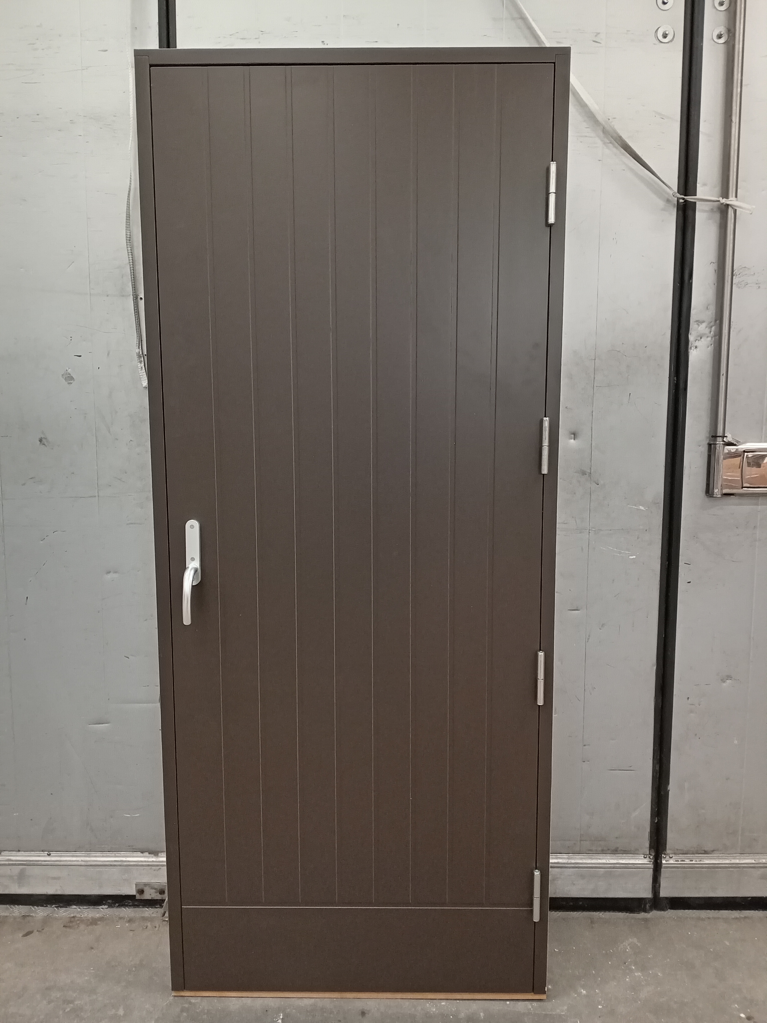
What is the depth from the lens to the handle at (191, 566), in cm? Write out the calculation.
Edge pixels: (194, 520), (189, 624)
Actual span parallel to the image plane: about 22.4 cm
Span in pixels = sqrt((194 - 189)^2 + (624 - 520)^2) = 104 px
Focal length: about 800 px
Distance from the camera = focal length * actual span / span in pixels = 800 * 22.4 / 104 = 172.3 cm
